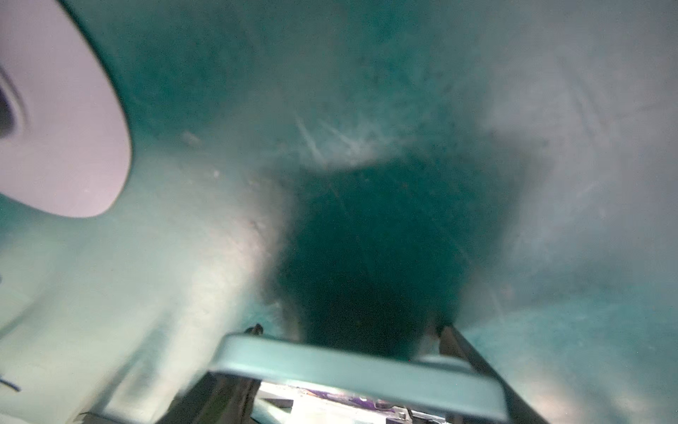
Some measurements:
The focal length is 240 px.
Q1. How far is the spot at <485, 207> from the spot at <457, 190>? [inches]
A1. 0.4 in

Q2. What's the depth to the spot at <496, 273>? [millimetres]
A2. 75 mm

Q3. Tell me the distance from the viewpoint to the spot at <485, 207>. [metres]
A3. 0.063 m

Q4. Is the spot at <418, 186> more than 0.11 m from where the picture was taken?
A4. No

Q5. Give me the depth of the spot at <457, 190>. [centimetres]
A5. 6.1 cm

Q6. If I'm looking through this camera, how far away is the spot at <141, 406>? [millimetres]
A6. 265 mm

